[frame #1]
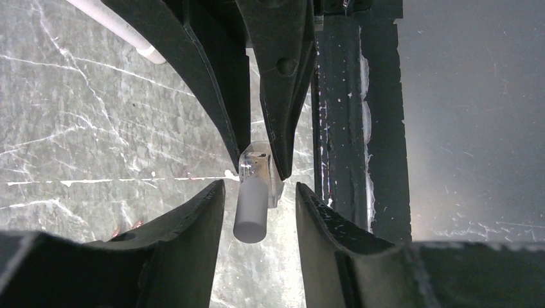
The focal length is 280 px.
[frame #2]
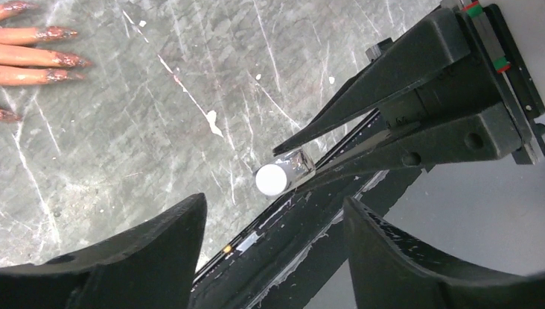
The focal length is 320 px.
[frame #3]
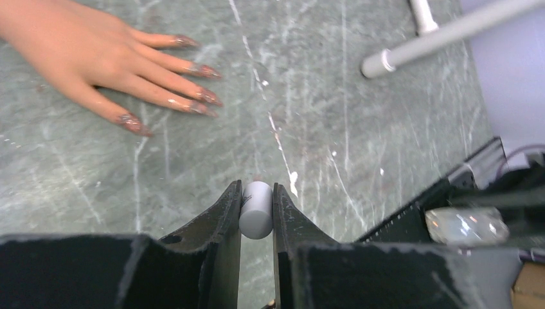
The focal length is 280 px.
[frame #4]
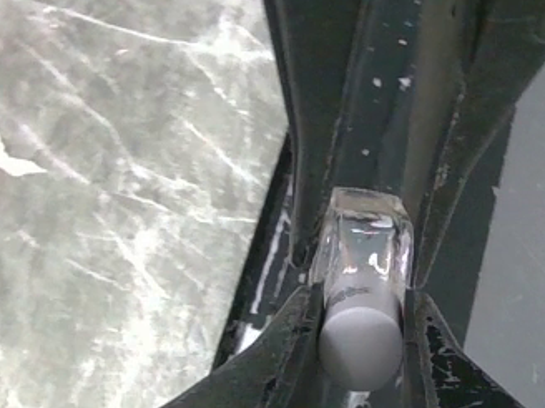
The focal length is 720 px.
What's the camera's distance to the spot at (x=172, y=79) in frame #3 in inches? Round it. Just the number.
11

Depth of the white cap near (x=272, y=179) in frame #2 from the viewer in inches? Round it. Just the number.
6

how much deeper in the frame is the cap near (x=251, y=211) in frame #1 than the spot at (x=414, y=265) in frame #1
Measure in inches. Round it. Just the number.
4

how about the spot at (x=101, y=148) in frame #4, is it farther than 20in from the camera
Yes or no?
no

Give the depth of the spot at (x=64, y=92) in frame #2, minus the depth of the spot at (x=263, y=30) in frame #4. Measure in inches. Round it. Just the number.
-2

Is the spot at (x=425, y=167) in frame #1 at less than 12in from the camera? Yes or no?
no

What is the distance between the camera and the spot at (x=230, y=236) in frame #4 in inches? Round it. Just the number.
15

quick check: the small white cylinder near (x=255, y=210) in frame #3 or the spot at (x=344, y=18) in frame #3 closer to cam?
small white cylinder near (x=255, y=210) in frame #3

